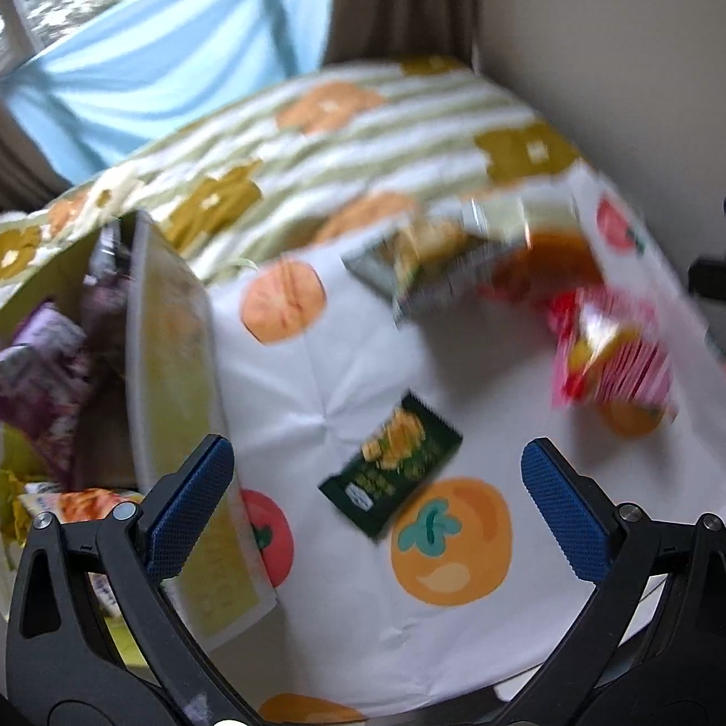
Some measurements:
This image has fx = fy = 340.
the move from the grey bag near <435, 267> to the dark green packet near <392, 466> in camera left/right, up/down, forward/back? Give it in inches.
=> left by 1.1 inches, then down by 5.6 inches, then forward by 0.3 inches
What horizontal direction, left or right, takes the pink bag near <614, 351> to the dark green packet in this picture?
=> left
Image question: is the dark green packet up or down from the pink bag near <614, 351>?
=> down
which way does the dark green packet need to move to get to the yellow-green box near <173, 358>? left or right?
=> left
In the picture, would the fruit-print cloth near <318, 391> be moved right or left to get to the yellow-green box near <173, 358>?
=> left
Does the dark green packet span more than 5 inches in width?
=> nope
